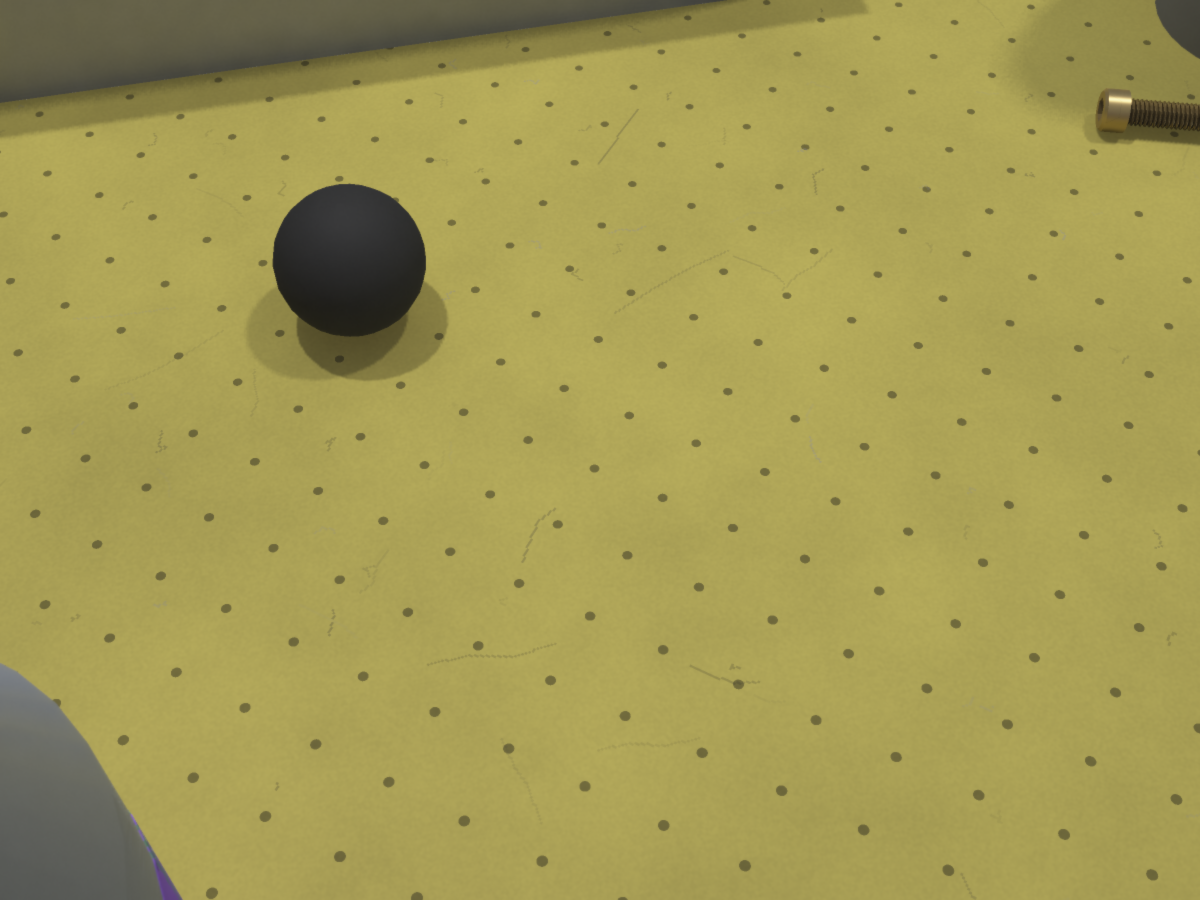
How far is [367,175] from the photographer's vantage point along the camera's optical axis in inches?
12.90

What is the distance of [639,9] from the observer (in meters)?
0.360

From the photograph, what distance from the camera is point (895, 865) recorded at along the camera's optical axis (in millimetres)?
236

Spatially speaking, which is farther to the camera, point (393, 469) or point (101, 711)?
point (393, 469)

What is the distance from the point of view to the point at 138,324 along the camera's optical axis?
30.2 centimetres

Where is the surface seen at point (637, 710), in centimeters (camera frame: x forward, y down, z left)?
(25.2, 4.3, -0.6)

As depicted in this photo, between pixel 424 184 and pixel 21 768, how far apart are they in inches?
8.76

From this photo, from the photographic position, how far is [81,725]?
0.250 metres

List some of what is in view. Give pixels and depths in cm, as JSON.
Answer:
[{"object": "bolt", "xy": [1143, 113], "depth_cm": 33.1}]

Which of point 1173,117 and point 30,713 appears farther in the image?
point 1173,117

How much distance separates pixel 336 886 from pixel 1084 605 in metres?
0.134

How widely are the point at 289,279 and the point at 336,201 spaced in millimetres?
17

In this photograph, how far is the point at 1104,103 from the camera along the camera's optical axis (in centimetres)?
33.1

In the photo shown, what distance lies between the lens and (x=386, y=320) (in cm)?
28.9

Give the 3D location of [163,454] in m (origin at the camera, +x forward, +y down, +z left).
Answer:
(0.283, 0.001, 0.081)

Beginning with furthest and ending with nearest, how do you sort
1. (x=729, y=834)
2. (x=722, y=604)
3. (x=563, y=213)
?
(x=563, y=213)
(x=722, y=604)
(x=729, y=834)

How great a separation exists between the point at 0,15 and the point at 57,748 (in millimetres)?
245

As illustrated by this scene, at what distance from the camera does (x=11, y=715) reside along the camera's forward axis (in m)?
0.124
